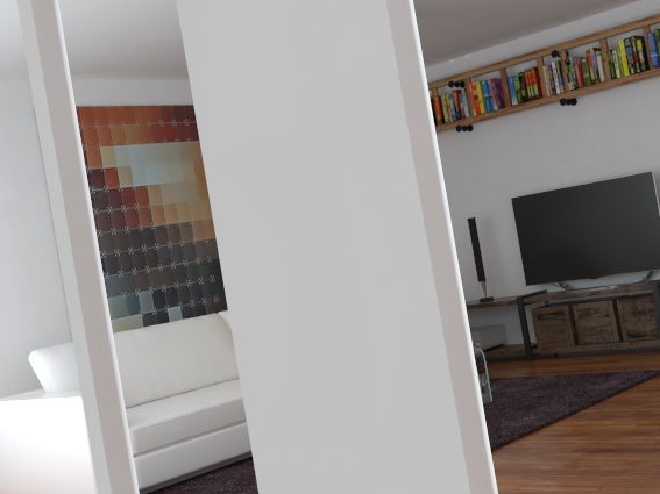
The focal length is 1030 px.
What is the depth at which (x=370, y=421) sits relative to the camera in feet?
8.89

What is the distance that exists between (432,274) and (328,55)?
0.64m

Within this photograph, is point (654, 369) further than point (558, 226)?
No

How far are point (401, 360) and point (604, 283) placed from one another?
5.49 m

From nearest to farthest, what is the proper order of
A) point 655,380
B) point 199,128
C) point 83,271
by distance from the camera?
point 199,128
point 83,271
point 655,380

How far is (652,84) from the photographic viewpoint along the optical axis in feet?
23.9

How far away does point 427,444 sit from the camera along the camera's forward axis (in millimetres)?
2581

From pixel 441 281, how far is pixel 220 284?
5167 millimetres

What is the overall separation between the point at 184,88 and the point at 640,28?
3344 millimetres

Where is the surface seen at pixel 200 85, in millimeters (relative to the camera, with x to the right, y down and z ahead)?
(-376, -473, 3036)

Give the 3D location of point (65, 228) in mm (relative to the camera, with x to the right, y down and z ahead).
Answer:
(-906, -65, 3622)

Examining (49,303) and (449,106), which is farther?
(449,106)

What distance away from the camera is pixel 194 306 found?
7397 mm

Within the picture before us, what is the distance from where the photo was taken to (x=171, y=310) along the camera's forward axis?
7.25 metres

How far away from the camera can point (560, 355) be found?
313 inches

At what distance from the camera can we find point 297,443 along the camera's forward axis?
9.57 feet

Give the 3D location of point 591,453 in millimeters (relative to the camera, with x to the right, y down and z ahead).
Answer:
(1164, 922, 4549)

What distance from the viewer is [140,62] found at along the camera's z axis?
6.74m

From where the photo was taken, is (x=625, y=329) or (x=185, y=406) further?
(x=625, y=329)

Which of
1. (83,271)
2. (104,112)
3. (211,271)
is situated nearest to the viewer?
(83,271)

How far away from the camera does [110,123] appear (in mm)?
7087

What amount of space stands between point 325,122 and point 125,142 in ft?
15.4

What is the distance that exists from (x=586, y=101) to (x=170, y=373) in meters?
3.75
